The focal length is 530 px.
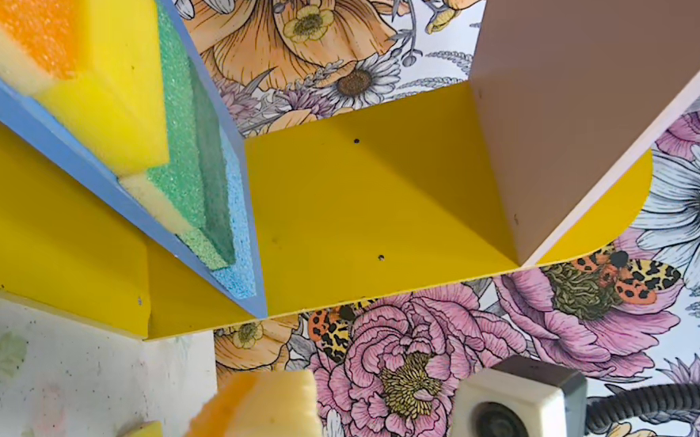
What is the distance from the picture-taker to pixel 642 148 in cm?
32.7

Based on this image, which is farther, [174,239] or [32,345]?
[32,345]

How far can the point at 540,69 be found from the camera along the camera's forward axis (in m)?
0.423

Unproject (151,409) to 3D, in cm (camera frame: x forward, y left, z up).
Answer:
(54.1, 21.7, -19.5)

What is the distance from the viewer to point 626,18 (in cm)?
30.1

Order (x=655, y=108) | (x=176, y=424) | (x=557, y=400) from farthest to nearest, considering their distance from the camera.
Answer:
(x=176, y=424)
(x=655, y=108)
(x=557, y=400)

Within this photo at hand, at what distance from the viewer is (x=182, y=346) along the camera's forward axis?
0.681 metres

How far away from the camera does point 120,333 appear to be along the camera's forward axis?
49.2 cm

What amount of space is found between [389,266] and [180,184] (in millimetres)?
337

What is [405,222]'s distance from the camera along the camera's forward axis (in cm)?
58.0

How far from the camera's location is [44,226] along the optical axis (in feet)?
1.251

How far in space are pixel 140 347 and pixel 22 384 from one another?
0.211 meters

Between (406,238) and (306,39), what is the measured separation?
31.7cm

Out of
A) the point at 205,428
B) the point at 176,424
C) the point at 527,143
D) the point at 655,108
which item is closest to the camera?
the point at 205,428

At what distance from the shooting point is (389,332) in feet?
2.999

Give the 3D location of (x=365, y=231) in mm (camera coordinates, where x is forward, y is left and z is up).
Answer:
(580, -11, -14)

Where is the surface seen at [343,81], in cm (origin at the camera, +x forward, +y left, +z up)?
(82.6, 1.9, 19.2)

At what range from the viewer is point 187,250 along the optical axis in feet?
1.044

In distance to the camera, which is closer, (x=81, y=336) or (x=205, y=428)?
(x=205, y=428)

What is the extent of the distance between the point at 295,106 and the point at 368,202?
0.320 metres

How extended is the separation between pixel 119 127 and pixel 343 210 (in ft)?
1.315

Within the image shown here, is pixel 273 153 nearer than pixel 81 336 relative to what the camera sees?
No

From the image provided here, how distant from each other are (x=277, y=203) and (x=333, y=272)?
9.9 centimetres
